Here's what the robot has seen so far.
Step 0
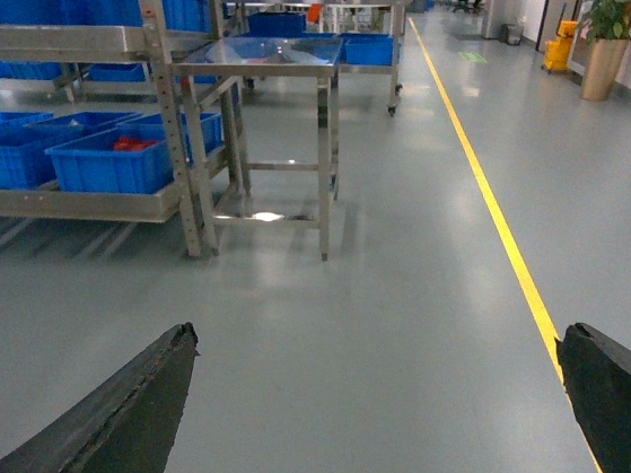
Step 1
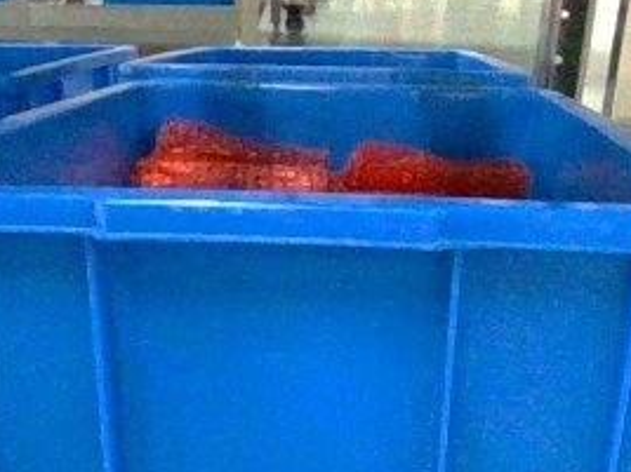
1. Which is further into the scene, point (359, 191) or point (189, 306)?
point (359, 191)
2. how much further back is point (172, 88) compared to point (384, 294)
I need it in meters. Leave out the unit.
0.45
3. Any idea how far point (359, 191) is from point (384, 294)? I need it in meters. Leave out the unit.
0.37
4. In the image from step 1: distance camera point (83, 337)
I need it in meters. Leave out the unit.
0.36
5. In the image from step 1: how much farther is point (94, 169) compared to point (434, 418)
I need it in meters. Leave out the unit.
0.31
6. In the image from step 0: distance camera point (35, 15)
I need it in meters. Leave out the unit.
1.67
